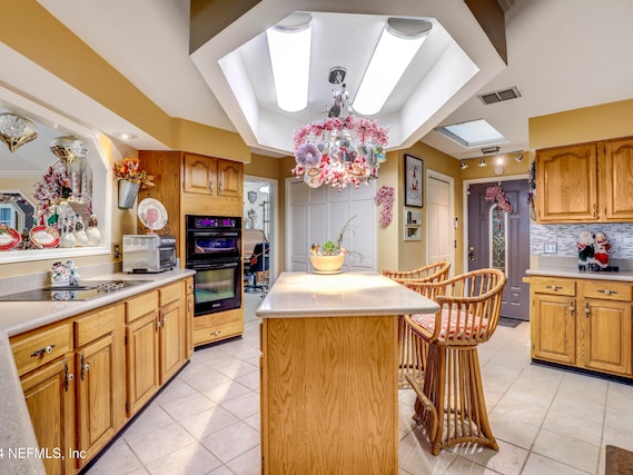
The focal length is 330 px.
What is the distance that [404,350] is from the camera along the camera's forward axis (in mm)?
2625

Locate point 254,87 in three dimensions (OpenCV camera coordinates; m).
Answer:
(-0.58, -1.40, 3.05)

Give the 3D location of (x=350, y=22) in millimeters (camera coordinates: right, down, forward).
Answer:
(219, -1356, 2058)

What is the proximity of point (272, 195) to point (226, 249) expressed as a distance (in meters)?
1.84

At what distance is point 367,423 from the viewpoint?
1.57 m

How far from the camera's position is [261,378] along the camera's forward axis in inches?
61.5

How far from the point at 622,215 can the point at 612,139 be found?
68 cm

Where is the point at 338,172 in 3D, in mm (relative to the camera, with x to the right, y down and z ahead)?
(153, -441, 2227)

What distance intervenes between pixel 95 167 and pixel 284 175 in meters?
2.87

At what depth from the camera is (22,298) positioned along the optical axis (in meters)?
1.81

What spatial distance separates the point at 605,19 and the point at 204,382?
3.70 metres

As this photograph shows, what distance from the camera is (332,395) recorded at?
1.56m

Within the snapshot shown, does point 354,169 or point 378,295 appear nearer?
point 378,295

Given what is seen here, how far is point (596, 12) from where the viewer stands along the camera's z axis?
1.73 meters

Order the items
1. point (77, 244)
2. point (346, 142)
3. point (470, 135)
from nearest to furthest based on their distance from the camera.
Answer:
point (346, 142)
point (77, 244)
point (470, 135)

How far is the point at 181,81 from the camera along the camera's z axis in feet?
8.32

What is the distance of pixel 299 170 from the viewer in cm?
228

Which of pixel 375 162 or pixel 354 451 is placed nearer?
pixel 354 451

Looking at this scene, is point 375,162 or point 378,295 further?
point 375,162

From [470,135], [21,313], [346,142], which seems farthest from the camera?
[470,135]

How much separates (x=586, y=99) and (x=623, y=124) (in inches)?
15.0

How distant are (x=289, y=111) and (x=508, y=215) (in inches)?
139

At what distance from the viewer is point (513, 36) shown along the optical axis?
1.94m
